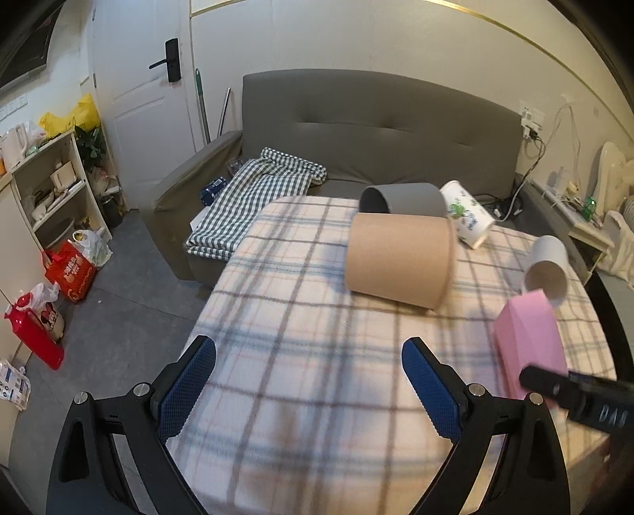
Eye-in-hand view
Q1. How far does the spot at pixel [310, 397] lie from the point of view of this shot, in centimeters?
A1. 16.2

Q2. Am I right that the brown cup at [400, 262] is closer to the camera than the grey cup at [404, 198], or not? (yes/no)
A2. Yes.

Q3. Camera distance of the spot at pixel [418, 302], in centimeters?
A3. 19.1

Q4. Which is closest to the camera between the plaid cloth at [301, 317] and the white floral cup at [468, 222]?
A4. plaid cloth

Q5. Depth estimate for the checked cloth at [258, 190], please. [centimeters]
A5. 71.0

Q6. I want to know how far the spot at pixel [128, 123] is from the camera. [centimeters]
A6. 98.1

